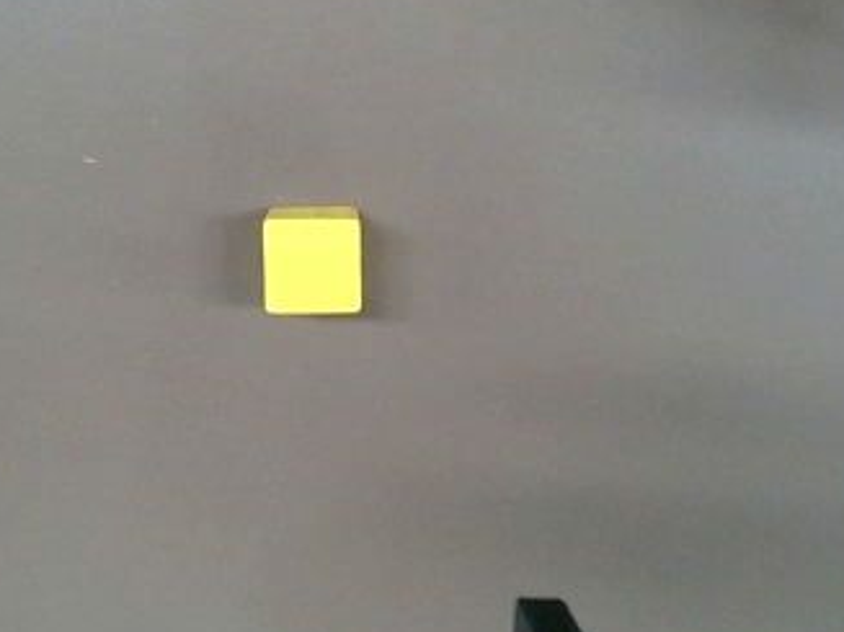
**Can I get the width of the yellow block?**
around 4.9 centimetres

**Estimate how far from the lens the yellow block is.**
around 51.2 centimetres

